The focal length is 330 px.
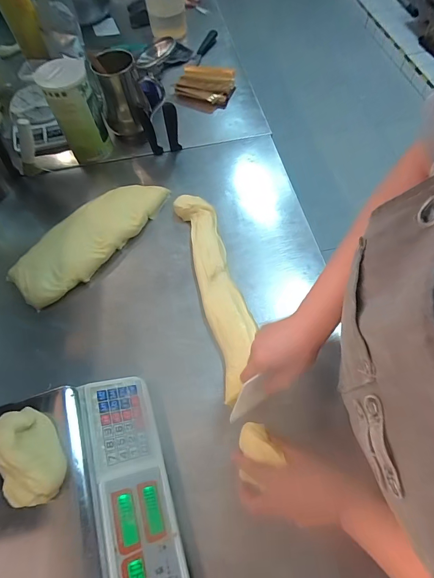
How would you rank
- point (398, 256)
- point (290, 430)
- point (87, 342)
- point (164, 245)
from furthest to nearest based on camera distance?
point (164, 245), point (87, 342), point (290, 430), point (398, 256)

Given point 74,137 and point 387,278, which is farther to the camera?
point 74,137

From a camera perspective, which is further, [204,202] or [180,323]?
[204,202]

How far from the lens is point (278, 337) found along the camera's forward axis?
0.42 metres

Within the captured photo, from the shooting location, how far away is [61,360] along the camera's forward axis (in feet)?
1.94

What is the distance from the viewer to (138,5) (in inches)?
31.78

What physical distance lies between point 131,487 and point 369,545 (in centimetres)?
30.0

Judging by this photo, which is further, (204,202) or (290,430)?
(204,202)

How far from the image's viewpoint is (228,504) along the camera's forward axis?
51.9 cm

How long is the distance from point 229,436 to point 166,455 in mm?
105

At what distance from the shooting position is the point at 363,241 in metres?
0.28

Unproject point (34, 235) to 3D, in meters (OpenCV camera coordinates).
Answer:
(-0.444, -0.130, 0.807)

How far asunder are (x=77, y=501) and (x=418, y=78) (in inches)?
90.13

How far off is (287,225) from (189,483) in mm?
529

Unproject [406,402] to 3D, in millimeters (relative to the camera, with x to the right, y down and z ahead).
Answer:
(123, 74, 213)

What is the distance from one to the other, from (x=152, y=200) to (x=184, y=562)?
2.110ft

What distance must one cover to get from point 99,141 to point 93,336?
0.45m

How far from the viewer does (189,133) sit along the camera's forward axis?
824 millimetres

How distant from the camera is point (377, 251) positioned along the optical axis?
265 mm

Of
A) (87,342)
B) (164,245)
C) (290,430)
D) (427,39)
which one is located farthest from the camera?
(427,39)

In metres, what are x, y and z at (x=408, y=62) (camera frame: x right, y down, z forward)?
(1.009, -1.195, 1.745)

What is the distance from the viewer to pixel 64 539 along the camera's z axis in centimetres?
38.5

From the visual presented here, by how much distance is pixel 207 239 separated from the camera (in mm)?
677
